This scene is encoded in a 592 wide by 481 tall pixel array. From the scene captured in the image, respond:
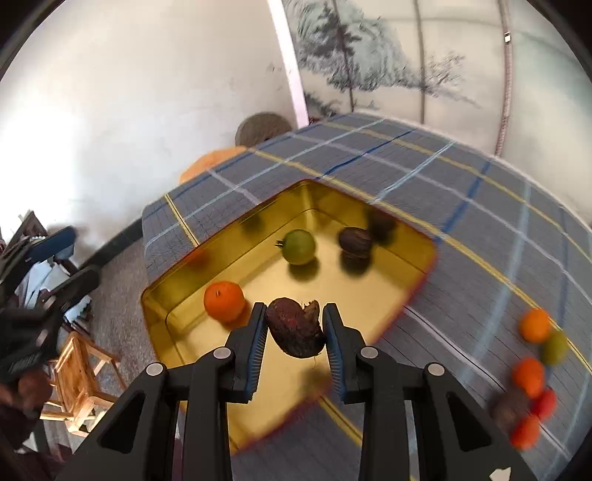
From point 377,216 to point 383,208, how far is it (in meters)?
0.076

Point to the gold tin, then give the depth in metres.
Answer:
(163, 307), 0.216 metres

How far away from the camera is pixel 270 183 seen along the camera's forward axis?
0.363 meters

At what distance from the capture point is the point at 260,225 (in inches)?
10.27

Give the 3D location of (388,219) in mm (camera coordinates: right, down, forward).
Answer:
(89, -31, 202)

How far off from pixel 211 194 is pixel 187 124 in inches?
50.53

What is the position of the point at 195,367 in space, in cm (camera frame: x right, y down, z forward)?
(-3.3, 3.9, 6.4)

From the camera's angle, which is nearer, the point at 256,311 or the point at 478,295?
the point at 256,311

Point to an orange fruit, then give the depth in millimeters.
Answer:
[224,305], 193 millimeters

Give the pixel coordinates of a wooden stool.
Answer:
[80, 374]

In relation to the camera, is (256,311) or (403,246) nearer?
(256,311)

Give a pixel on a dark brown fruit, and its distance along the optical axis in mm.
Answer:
[355,242], 213 mm

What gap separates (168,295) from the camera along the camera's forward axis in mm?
216

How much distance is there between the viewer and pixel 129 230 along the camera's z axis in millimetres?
1382

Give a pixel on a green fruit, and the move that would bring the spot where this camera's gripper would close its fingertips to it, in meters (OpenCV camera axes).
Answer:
(299, 247), offset (0.004, -0.041, 0.092)

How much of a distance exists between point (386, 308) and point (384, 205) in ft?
0.486

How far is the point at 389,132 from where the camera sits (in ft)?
1.460

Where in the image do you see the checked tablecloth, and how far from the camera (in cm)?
[463, 207], 25.1 cm

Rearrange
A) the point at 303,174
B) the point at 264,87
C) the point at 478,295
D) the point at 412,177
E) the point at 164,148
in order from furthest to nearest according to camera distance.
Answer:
1. the point at 264,87
2. the point at 164,148
3. the point at 303,174
4. the point at 412,177
5. the point at 478,295

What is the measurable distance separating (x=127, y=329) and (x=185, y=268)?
1168mm

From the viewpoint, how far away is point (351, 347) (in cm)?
7.8

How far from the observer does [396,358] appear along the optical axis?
0.520 feet

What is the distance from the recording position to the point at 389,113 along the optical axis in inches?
39.51
